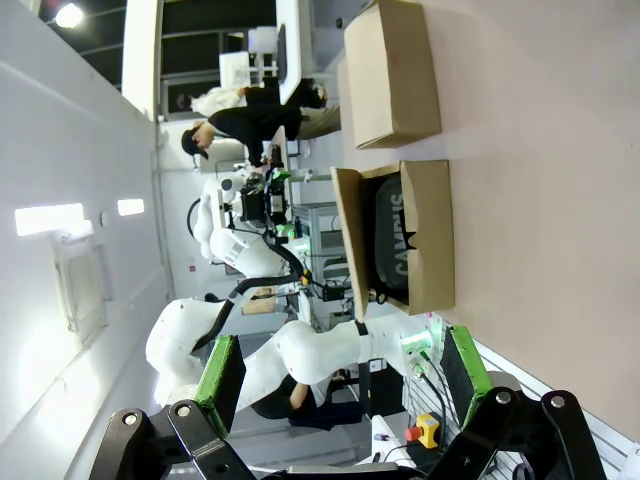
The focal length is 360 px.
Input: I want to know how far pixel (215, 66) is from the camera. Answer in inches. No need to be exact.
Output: Roughly 192 inches.
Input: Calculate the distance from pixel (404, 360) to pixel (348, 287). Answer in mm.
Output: It's about 1585 millimetres.
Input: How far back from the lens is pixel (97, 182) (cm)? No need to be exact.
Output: About 302 centimetres from the camera.
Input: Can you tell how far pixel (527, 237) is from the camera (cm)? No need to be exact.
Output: About 39 centimetres.
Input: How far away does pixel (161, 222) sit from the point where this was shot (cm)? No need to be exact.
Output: Roughly 509 centimetres from the viewpoint.
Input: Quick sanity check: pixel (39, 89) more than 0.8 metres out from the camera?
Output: Yes
